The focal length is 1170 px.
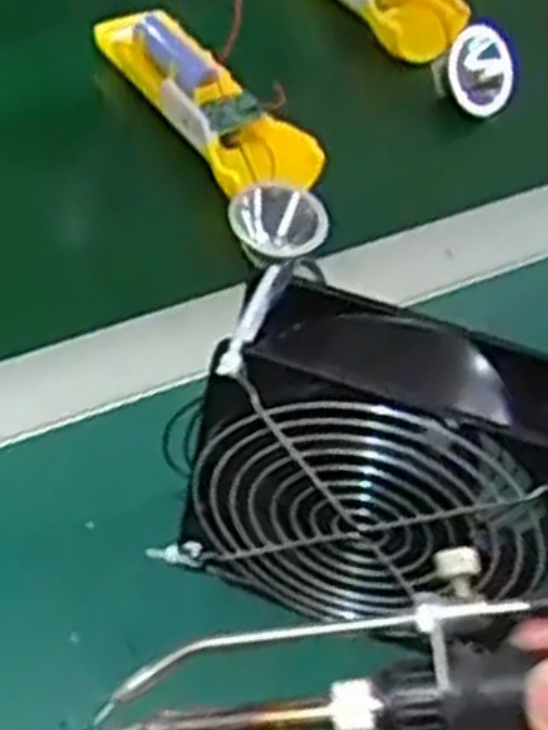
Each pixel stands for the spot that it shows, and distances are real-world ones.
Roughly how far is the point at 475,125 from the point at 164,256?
1.537ft

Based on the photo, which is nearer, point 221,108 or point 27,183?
point 221,108

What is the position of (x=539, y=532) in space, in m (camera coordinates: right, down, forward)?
(0.080, 0.052, 0.365)

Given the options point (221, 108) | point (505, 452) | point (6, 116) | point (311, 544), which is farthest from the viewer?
point (6, 116)

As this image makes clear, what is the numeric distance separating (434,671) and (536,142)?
515 mm

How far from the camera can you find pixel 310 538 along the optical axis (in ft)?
1.311

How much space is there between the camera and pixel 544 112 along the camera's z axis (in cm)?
69.5

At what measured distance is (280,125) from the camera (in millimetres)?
592

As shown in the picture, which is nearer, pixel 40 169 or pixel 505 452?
pixel 505 452

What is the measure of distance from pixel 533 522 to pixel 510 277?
1.285 ft

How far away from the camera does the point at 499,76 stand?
0.662 m

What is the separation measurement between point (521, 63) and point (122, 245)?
0.537 metres

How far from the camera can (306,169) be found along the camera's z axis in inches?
22.82

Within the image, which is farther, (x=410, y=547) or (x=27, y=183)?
(x=27, y=183)

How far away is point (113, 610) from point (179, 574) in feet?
0.095

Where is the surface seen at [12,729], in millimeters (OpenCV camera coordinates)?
(-88, 124, 380)

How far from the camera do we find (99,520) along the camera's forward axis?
445 millimetres

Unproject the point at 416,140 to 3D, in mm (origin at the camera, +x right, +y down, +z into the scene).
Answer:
(82, -131, 725)

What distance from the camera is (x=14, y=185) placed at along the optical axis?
1181 mm

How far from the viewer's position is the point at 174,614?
42.8 centimetres

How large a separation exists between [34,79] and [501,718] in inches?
38.21

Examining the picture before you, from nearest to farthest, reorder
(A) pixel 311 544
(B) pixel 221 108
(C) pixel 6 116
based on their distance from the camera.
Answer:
(A) pixel 311 544 → (B) pixel 221 108 → (C) pixel 6 116

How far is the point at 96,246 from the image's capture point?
1161 mm
